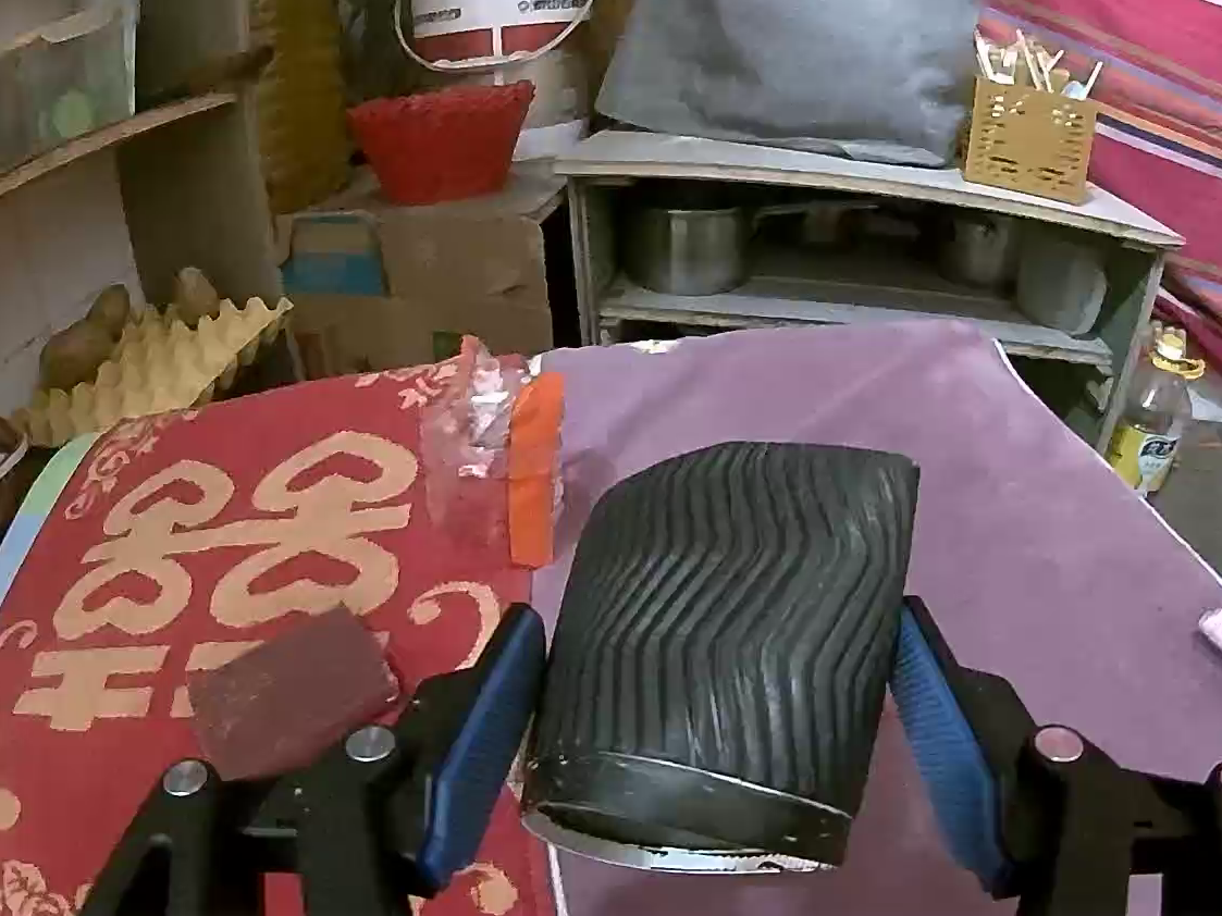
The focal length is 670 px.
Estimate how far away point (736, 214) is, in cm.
85.0
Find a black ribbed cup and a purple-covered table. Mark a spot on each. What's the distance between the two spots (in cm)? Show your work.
Black ribbed cup: pixel (724, 626), depth: about 9.6 cm
Purple-covered table: pixel (1061, 517), depth: about 31.7 cm
Offset in the image plane: about 18.2 cm
Depth offset = 31.7 - 9.6 = 22.1 cm
Distance = sqrt(offset in the image plane^2 + depth offset^2) = sqrt(18.2^2 + 22.1^2) = 28.6 cm
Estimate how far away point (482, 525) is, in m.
0.291
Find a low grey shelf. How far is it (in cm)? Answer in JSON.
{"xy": [865, 180], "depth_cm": 68.5}
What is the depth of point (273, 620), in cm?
24.4
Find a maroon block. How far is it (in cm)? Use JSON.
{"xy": [288, 702], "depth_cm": 20.0}
